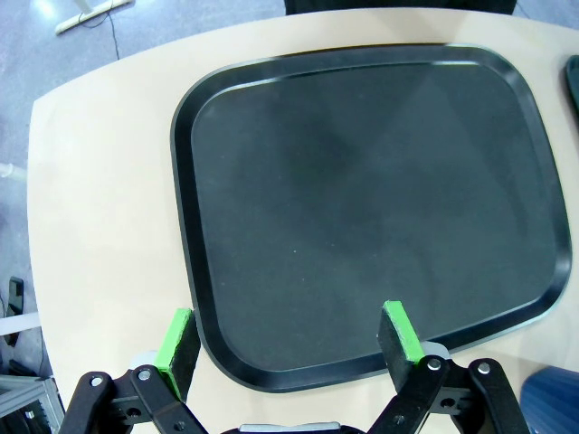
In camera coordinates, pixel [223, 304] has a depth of 24.6 cm.
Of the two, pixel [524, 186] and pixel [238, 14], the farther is pixel [238, 14].
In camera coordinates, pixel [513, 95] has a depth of 25.8 cm.
